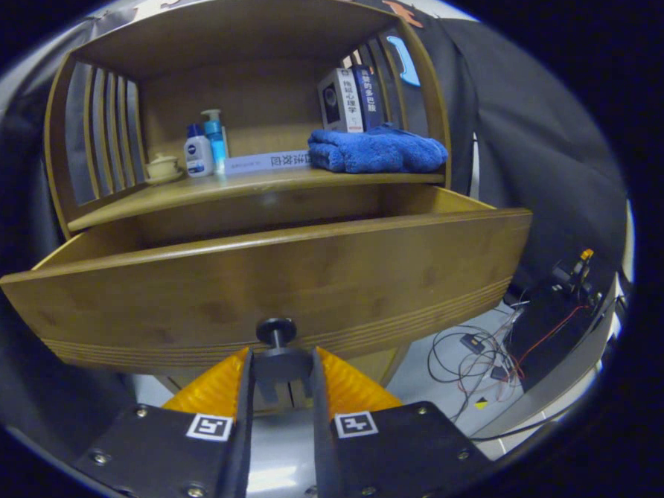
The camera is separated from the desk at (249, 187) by 24.5 centimetres.
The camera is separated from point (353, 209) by 47.8 centimetres.
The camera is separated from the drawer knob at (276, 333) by 13.7 centimetres.
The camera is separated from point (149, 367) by 12.6 centimetres.
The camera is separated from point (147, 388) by 60.0 centimetres.
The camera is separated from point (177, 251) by 11.2 centimetres.
